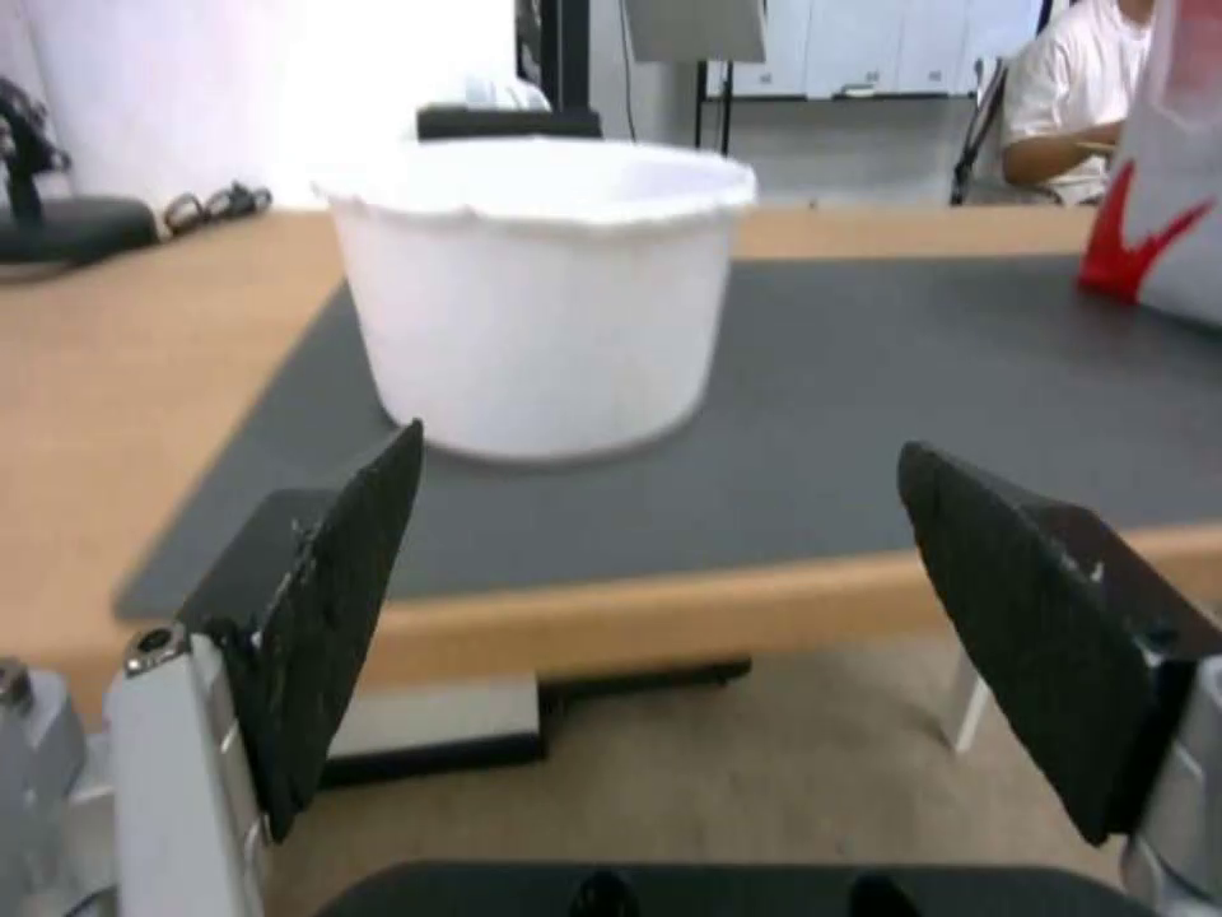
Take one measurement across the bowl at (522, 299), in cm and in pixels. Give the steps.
Physical size ≈ 18.9 cm
Edges: (353, 299), (723, 299)
Size in pixels = 723 − 353 = 370 px
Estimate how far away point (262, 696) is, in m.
0.076
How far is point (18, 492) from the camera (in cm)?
29.3
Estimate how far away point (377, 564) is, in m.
0.109
